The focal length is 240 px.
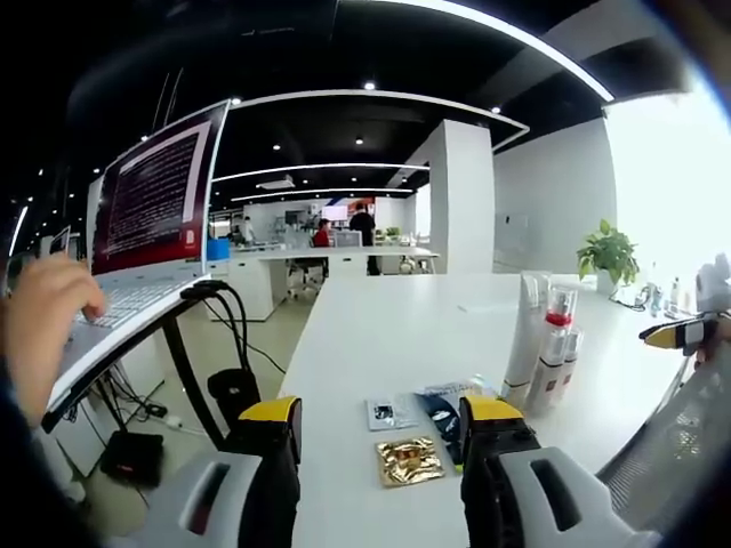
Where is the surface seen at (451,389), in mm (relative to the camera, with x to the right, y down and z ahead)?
(111, 150, 324)

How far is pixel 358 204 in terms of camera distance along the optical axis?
4.826 metres

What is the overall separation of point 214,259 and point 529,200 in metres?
4.173

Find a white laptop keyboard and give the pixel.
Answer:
(119, 301)

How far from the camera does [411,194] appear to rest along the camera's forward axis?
494.7cm

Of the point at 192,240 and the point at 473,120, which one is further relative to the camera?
the point at 473,120

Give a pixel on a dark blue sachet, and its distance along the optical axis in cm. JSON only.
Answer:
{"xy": [442, 413], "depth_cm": 27.4}

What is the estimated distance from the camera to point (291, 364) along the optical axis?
0.404 meters

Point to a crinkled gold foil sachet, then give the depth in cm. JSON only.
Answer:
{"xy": [409, 460], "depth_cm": 20.8}

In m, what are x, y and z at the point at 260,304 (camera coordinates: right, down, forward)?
(-1.319, 0.176, 2.517)

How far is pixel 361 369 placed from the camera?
39.7 centimetres

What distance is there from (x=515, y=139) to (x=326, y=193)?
3.800 metres

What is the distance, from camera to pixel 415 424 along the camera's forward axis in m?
0.265

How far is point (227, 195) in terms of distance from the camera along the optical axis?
14.244 ft

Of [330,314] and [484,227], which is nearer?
[330,314]

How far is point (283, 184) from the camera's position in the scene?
4465 mm

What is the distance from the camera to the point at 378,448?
22.8 centimetres

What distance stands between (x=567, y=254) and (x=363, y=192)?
402.5 centimetres

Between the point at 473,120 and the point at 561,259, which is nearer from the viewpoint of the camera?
the point at 561,259

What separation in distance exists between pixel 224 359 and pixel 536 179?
412.9 centimetres
